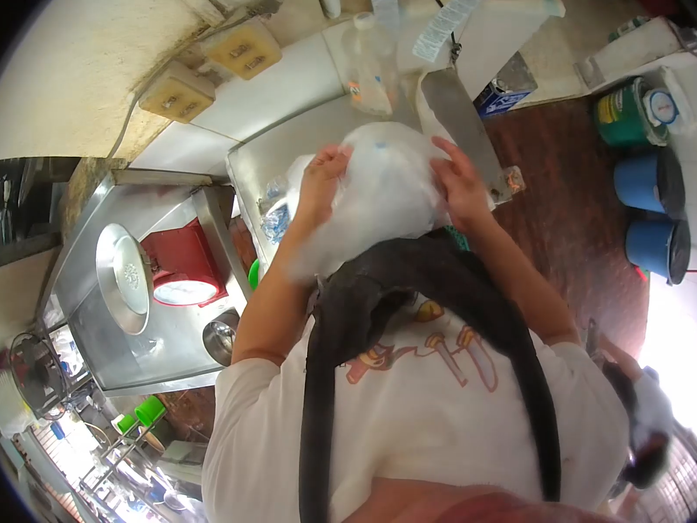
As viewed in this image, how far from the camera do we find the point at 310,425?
178 millimetres

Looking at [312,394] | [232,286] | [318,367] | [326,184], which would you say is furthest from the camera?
[232,286]

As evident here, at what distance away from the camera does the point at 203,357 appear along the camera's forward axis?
0.866 metres

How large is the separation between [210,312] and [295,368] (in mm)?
698

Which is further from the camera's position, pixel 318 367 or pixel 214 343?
pixel 214 343

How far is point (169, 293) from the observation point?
0.667 metres

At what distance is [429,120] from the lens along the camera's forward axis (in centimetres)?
57.8

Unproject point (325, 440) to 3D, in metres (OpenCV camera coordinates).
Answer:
(-0.019, 0.132, 0.167)

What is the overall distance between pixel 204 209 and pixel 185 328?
1.548ft

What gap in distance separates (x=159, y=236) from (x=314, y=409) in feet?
2.049

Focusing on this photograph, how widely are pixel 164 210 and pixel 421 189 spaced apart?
0.943 metres

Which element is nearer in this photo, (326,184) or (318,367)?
(318,367)

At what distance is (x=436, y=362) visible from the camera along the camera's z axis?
0.661ft

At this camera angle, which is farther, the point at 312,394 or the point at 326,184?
the point at 326,184

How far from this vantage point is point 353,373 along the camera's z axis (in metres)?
0.214

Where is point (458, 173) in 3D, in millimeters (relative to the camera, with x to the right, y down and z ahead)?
(162, -133, 363)

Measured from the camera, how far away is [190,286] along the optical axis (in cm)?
68.9

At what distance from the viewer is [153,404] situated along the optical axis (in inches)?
75.02

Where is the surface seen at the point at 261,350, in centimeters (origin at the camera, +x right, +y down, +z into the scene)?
(-12.9, 12.9, 36.6)

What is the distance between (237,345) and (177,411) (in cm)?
286.8

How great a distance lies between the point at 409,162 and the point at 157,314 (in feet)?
3.565

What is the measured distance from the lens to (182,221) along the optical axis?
2.396ft

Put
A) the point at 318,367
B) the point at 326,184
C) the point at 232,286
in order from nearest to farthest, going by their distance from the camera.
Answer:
1. the point at 318,367
2. the point at 326,184
3. the point at 232,286
